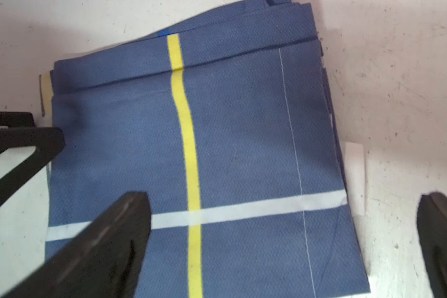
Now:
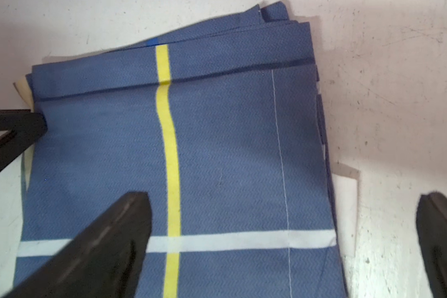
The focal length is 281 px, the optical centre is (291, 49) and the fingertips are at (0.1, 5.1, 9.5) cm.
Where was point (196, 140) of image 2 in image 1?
[211, 119]
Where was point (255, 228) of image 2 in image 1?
[270, 196]
